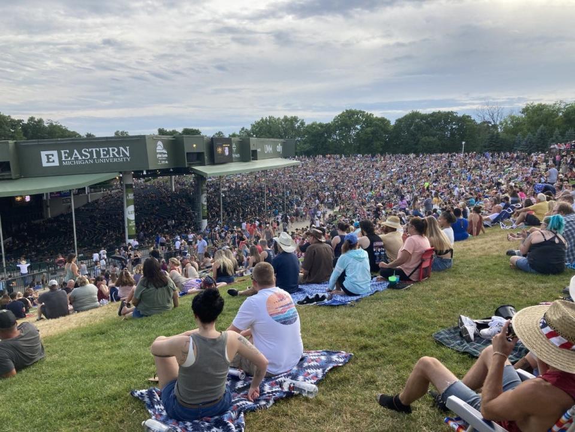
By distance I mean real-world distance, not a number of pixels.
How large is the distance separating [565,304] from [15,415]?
5.05 m

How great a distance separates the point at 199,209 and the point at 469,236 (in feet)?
62.4

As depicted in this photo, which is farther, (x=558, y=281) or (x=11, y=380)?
(x=558, y=281)

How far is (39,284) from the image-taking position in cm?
1577

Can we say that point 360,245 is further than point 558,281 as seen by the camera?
Yes

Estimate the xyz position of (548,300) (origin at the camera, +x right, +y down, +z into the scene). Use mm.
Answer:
(3674, 1191, 5750)

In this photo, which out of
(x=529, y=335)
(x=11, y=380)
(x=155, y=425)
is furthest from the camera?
(x=11, y=380)

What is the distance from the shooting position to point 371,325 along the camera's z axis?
5.47 metres

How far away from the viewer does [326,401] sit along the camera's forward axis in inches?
151

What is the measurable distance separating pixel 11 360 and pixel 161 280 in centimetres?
248

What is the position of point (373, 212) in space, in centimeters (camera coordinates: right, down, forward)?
(505, -19, 2405)

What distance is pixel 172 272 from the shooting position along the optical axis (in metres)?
11.0

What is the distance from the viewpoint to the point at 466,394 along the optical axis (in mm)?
3012

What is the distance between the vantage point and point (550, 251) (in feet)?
21.9

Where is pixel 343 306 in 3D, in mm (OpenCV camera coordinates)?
(882, 1430, 6445)

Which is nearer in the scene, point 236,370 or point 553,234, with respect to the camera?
point 236,370

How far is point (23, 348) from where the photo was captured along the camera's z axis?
5.58m

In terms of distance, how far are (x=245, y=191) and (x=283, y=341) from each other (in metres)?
38.4

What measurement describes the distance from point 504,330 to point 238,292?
590 cm

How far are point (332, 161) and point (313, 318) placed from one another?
191ft

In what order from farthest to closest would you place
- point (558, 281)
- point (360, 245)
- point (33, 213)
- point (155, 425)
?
point (33, 213)
point (360, 245)
point (558, 281)
point (155, 425)

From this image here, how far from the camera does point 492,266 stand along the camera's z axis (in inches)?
303

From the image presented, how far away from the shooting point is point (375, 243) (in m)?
8.27
